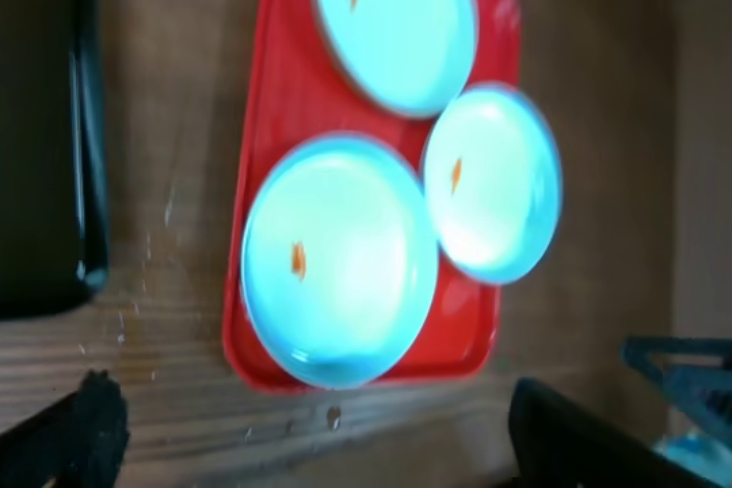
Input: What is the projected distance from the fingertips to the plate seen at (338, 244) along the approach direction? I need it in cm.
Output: 23.7 cm forward.
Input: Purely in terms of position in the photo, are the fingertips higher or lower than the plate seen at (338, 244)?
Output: In the photo, the fingertips appear lower than the plate seen at (338, 244).
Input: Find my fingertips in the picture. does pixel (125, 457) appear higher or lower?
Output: In the picture, pixel (125, 457) appears lower than the fingertips.
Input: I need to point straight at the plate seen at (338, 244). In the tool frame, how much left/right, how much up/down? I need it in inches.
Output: The gripper should go 0.7 in right and 3.1 in down.
